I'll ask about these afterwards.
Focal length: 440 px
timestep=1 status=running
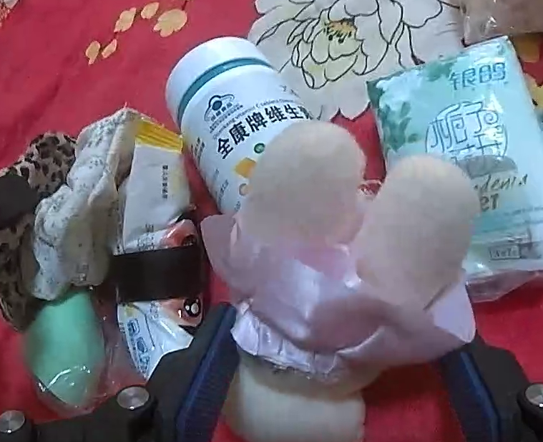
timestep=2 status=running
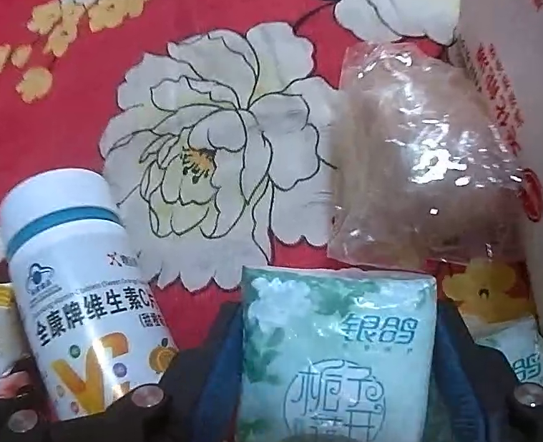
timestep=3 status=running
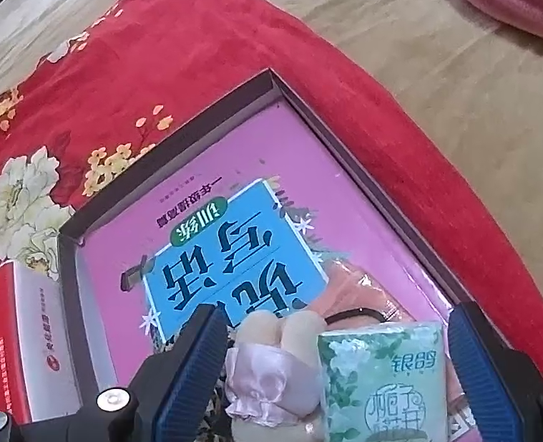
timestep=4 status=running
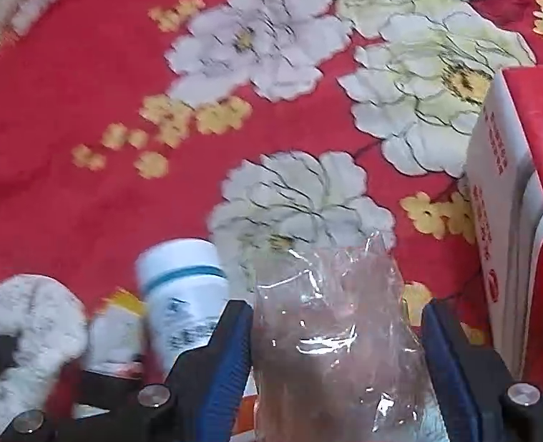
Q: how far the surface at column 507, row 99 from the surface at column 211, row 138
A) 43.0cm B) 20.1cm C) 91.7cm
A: B
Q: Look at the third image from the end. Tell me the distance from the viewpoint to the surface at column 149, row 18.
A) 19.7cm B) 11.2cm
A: A
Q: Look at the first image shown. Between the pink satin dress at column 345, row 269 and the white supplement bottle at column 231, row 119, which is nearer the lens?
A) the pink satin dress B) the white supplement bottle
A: A
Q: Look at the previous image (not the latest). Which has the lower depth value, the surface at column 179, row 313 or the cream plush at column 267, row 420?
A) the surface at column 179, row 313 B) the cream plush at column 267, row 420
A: B
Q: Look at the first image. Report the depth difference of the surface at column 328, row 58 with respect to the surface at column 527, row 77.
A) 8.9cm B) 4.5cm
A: B
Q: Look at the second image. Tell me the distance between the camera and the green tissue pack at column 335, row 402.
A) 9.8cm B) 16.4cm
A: A
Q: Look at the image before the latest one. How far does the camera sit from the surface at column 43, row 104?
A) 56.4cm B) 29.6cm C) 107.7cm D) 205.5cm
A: A
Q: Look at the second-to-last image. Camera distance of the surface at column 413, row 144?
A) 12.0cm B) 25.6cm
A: B
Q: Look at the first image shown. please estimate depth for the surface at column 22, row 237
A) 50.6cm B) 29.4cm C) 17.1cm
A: C
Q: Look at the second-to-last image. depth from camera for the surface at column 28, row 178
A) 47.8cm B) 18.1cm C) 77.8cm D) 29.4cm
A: A
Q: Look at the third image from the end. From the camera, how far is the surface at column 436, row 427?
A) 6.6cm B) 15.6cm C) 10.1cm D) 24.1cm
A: C
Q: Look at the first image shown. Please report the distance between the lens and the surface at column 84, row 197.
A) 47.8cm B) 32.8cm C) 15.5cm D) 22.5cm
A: C
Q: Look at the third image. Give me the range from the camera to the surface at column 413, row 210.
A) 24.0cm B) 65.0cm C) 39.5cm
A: A
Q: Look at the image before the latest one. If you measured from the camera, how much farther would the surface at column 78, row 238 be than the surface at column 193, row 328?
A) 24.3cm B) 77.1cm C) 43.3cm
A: A
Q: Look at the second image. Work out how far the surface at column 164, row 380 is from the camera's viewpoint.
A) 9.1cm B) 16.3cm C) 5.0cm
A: A
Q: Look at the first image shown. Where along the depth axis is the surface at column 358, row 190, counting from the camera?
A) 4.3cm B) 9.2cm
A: B
